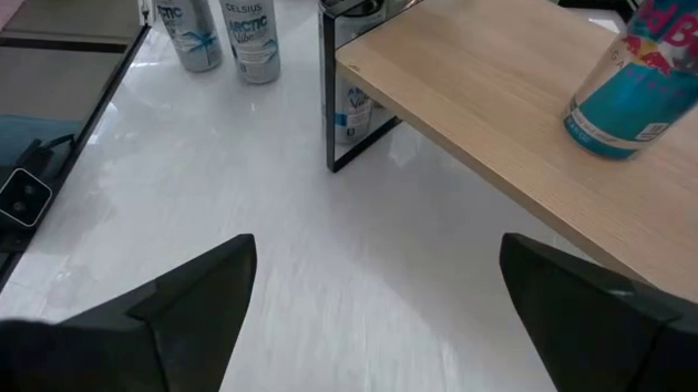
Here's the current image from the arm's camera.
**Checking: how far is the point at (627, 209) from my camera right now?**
about 0.206 metres

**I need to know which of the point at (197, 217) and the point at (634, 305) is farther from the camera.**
the point at (197, 217)

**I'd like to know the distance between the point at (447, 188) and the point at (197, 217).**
about 0.258 metres

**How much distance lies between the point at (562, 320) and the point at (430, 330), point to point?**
about 0.244 metres

